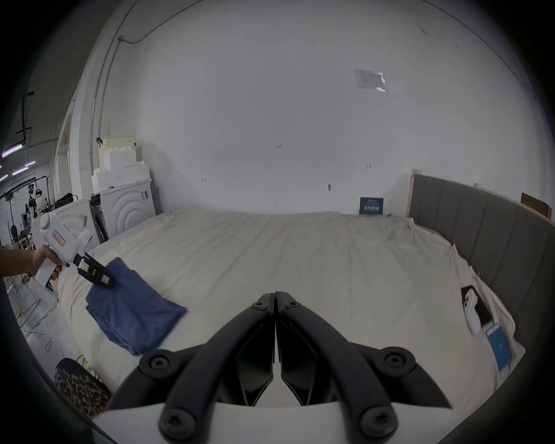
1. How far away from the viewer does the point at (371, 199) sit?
Estimated at 40.4 in.
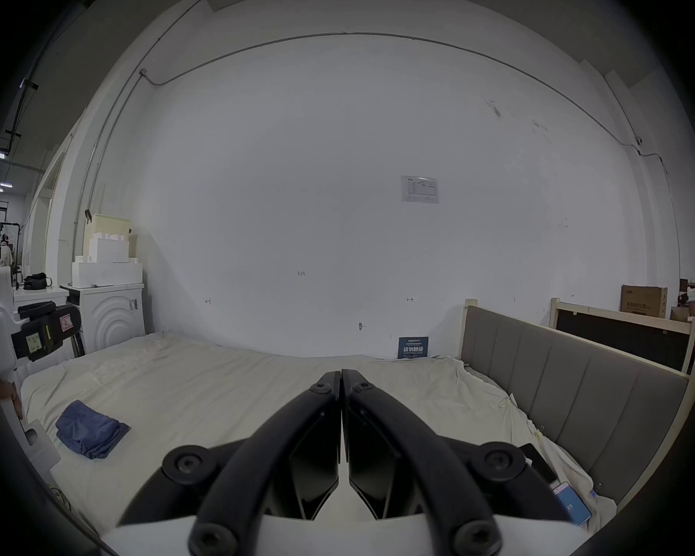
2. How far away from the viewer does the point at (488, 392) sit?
Estimated at 24.0 in.
